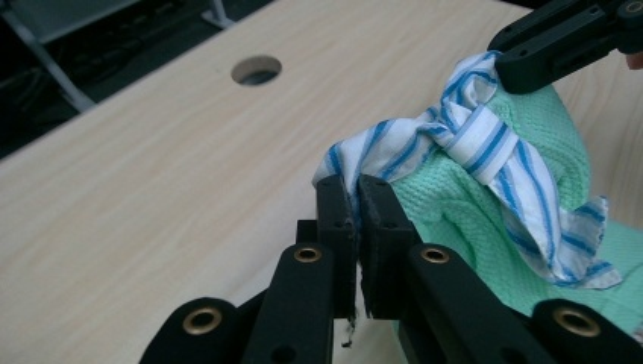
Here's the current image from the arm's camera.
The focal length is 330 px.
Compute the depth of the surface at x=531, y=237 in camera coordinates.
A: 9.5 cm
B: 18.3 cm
A
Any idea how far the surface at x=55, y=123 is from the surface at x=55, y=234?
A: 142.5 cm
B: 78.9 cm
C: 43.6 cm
A
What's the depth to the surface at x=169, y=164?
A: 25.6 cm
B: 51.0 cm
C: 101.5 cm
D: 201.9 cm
A
